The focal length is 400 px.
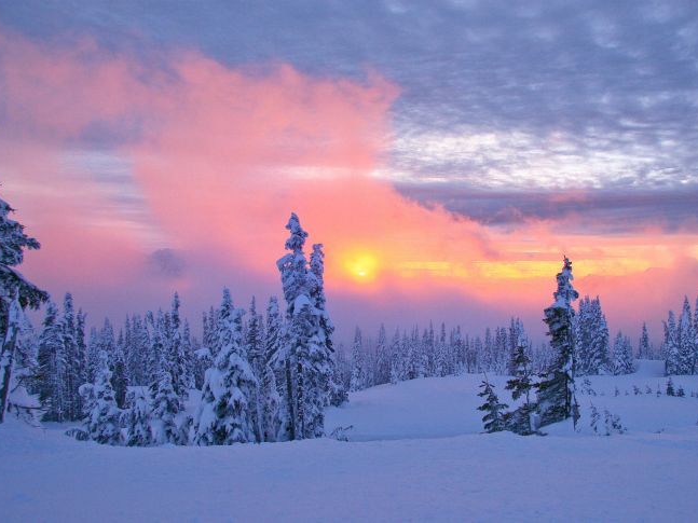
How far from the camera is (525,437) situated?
1888cm

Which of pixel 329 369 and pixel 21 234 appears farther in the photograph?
pixel 329 369

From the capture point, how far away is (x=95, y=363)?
68086 millimetres

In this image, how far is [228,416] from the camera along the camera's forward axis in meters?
24.5

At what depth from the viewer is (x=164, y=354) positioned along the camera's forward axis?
35678mm

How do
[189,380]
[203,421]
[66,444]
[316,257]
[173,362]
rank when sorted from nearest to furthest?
[66,444], [203,421], [316,257], [173,362], [189,380]

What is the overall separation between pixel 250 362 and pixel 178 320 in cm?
1359

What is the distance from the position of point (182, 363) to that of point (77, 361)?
82.3 ft

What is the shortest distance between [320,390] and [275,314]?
1234cm

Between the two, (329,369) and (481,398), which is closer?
(329,369)

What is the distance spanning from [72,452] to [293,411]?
13789 millimetres

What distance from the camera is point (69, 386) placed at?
60.9 m

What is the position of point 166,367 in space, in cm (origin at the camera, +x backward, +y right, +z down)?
(-3475, -1607, 930)

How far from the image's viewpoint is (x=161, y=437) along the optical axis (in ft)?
97.1

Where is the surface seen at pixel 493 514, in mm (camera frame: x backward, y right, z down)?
(-10200, 3695, 6503)

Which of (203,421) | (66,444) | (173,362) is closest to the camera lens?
(66,444)

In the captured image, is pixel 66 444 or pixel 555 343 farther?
pixel 555 343

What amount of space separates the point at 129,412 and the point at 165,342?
6.98m

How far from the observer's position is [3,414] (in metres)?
17.3

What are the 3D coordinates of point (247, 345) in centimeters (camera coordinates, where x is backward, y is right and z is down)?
(-3664, -943, 780)

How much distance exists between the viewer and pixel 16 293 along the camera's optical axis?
64.5 ft

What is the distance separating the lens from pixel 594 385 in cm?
6532

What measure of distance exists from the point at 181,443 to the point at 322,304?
14.3 meters
